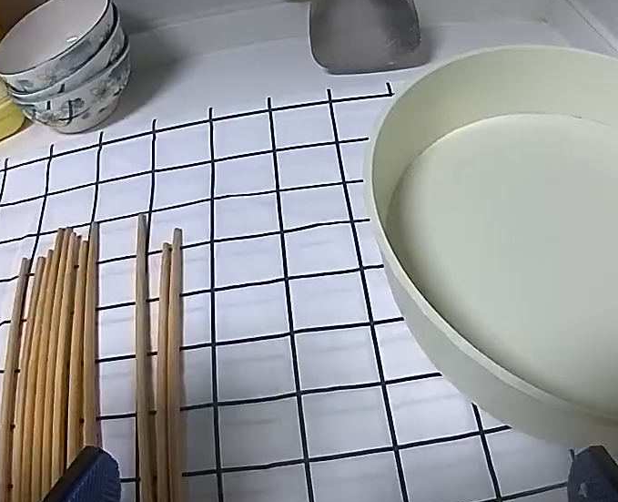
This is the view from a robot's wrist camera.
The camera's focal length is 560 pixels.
Query: which of pixel (496, 100) and pixel (29, 393) does the camera see from farther away
Result: Pixel (496, 100).
Query: Does pixel (63, 265) fall at a range of less than 0.8 m from the camera? (yes/no)
Result: Yes.
Query: checking depth order, pixel (242, 158) or pixel (470, 431) nearer the camera?
Result: Pixel (470, 431).
